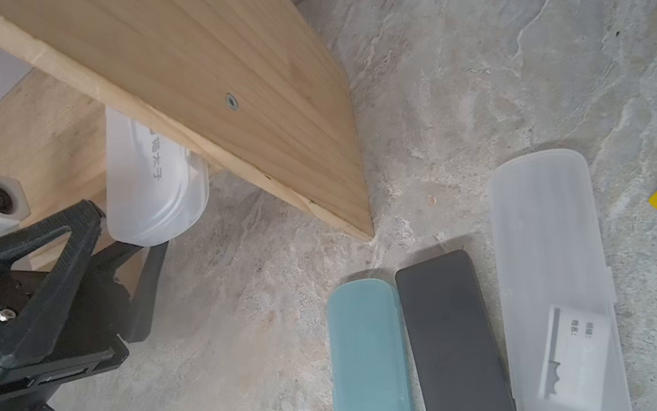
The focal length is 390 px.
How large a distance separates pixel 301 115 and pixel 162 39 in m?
0.14

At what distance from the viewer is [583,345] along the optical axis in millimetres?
278

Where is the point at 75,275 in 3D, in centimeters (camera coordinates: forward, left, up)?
(21.6, 14.3, -3.7)

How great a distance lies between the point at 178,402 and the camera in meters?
0.49

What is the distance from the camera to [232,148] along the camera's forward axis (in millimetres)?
234

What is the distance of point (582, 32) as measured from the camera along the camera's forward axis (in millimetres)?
355

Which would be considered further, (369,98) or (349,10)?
(349,10)

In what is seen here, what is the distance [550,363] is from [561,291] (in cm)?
5.4

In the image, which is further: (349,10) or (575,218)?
(349,10)

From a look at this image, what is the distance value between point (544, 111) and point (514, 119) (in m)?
0.02

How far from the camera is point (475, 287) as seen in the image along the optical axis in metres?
0.32

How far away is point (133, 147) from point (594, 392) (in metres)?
0.35

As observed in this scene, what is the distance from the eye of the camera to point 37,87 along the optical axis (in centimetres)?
39.2

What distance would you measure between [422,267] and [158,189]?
0.767 ft

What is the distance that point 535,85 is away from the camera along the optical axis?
36.4 cm

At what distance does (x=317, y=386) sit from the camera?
39.5 centimetres

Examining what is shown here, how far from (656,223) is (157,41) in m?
0.35

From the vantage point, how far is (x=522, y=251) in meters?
0.32

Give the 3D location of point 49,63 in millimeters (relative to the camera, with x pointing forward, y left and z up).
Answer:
(160, 109, 51)

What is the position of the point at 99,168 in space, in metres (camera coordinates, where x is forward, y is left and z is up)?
(0.299, 0.174, 0.025)

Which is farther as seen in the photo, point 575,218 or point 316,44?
point 316,44

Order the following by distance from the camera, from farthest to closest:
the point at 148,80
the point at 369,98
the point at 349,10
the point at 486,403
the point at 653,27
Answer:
1. the point at 349,10
2. the point at 369,98
3. the point at 653,27
4. the point at 486,403
5. the point at 148,80

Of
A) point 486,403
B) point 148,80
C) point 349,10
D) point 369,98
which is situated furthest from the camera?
point 349,10
